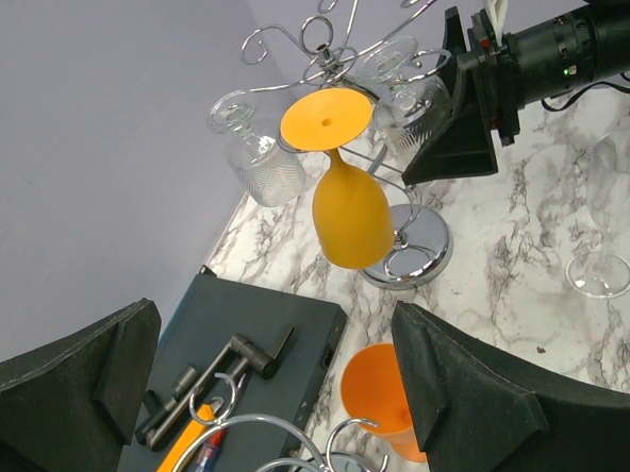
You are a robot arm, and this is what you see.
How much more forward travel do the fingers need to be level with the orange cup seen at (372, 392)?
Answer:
The approach depth from the fingertips to the orange cup seen at (372, 392) is about 89 millimetres.
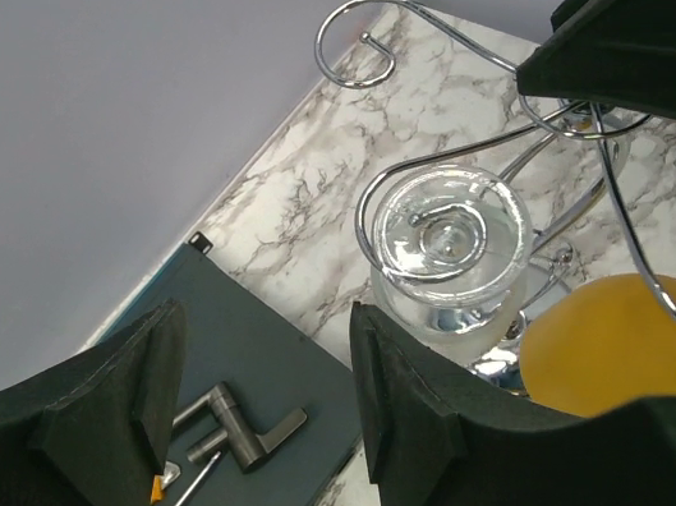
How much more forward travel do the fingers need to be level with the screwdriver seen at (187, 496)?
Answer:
The approach depth from the fingertips to the screwdriver seen at (187, 496) is about 40 millimetres.
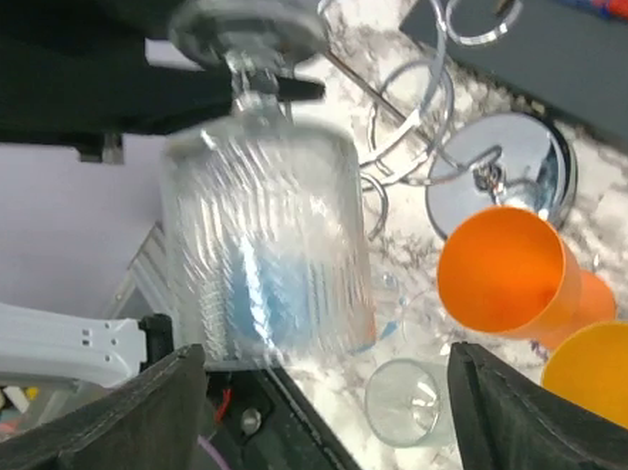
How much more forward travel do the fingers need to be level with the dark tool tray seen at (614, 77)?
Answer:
The approach depth from the fingertips to the dark tool tray seen at (614, 77) is about 336 millimetres.
